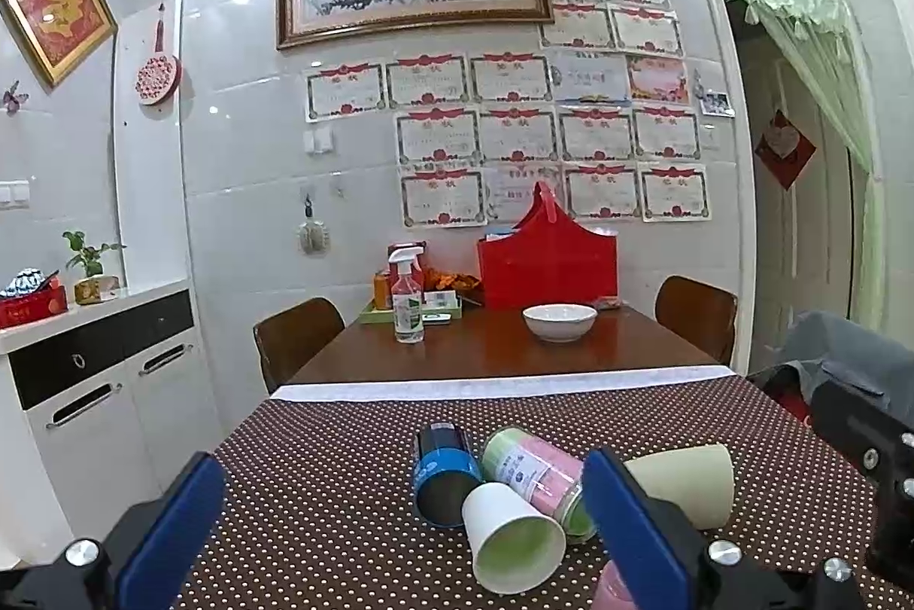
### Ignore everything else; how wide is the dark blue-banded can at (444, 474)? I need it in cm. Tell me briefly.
Approximately 6.3 centimetres.

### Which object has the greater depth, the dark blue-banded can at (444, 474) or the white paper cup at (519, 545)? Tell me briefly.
The dark blue-banded can is the more distant one.

